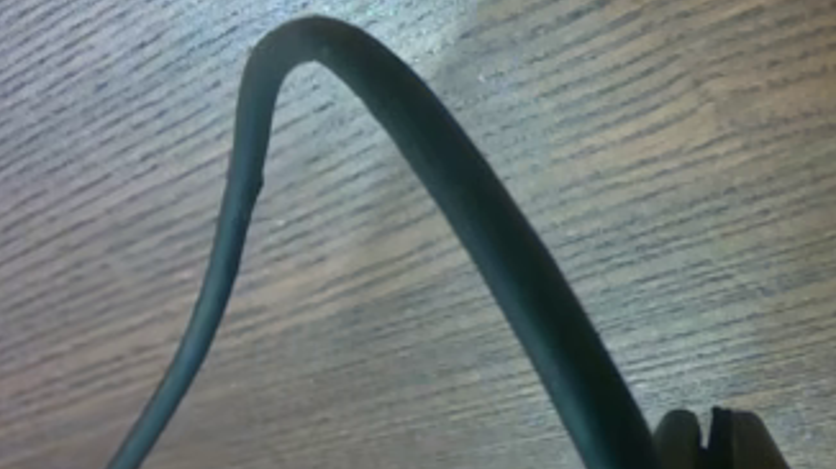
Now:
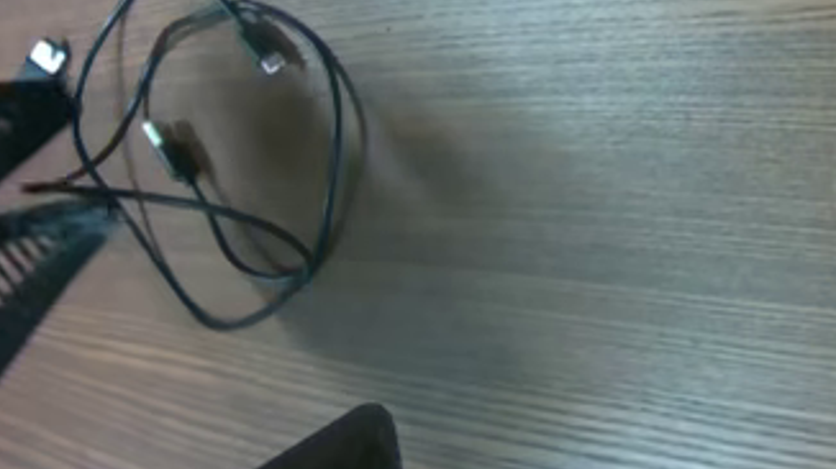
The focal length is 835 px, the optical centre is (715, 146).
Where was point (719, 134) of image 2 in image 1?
[321, 461]
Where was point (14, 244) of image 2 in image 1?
out of view
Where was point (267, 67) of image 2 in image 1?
out of view
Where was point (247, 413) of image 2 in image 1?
out of view
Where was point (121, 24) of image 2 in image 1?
out of view
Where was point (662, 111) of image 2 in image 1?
[241, 451]
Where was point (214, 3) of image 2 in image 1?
out of view
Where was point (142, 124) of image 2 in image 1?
out of view
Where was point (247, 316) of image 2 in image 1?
out of view
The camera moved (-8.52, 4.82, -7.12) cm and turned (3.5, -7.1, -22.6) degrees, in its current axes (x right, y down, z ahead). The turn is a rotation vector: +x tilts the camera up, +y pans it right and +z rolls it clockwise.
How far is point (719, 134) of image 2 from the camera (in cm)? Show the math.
In image 1: (321, 461)
Lens distortion: small
With the camera's turn undone = (321, 461) rotated by (-3.5, 7.1, 22.6) degrees = (338, 348)
Parallax in x = 338 − 719 = -381 px
Pixels from centre = 338 − 715 = -377 px
Depth = (focal length × move right − pixels from centre × move ahead) / parallax = (835 × (-8.52) − (-377) × (-7.12)) / (-381) = (-7114.2 − 2684.24) / (-381) = -9798.44 / (-381) = 25.7 cm
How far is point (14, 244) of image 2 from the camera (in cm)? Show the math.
In image 1: out of view, so can't triangulate
Depth by eye ≈ 31.1 cm
